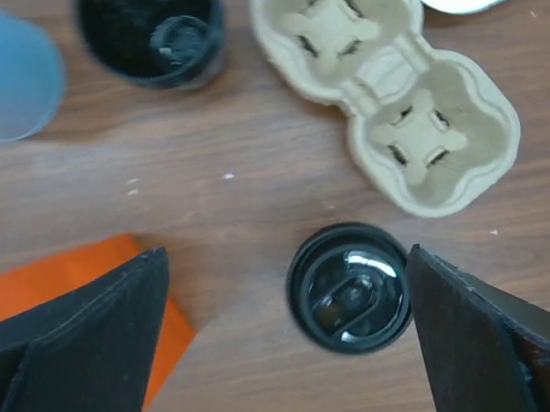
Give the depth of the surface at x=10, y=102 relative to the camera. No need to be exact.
14 inches, roughly.

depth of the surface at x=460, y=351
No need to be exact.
4 inches.

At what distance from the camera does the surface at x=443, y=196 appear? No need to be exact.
Looks like 13 inches.

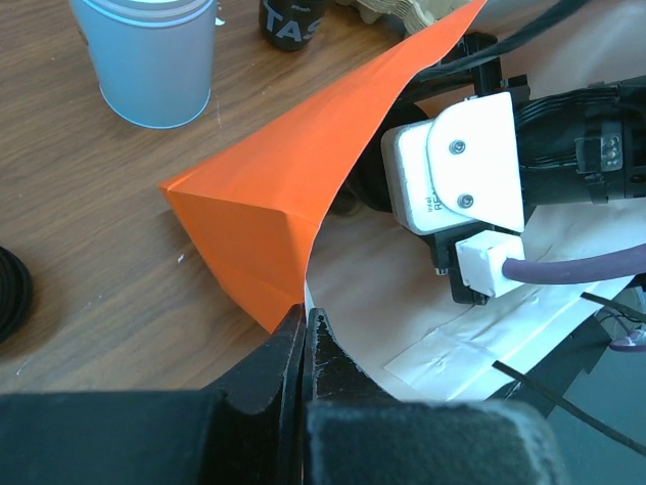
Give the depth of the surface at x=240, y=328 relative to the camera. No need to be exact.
15 inches, roughly.

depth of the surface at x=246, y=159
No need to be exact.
7 inches.

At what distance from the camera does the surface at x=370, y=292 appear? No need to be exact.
Looks like 15 inches.

